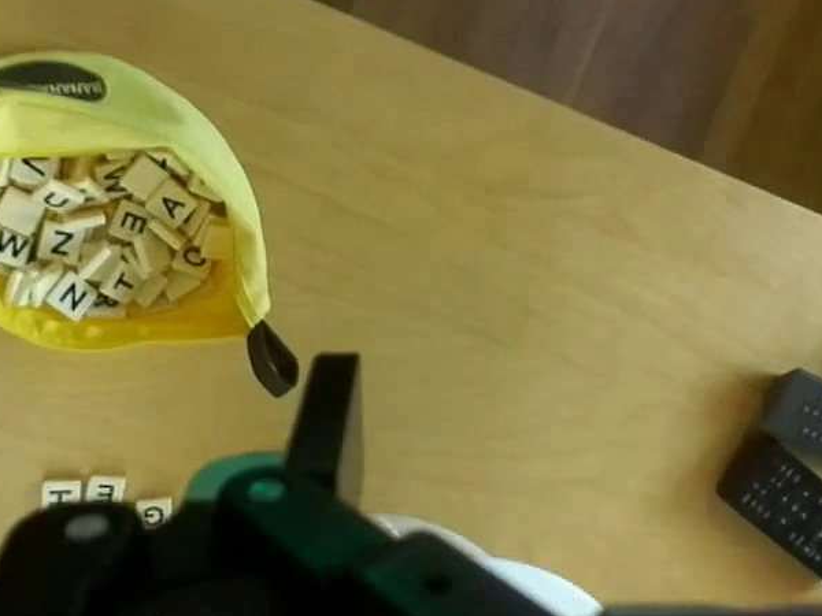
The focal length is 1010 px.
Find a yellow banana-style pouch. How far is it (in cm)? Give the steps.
Location: (152, 110)
Edge pixels: (75, 349), (134, 68)
Size in pixels = √((134 − 75)² + (349 − 68)²) = 287 px
Actual size ≈ 13.7 cm
Depth = focal length × actual size ÷ size in pixels = 1010 × 13.7 ÷ 287 = 48.2 cm
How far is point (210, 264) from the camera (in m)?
0.511
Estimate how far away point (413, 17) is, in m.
1.282
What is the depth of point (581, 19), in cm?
135.8
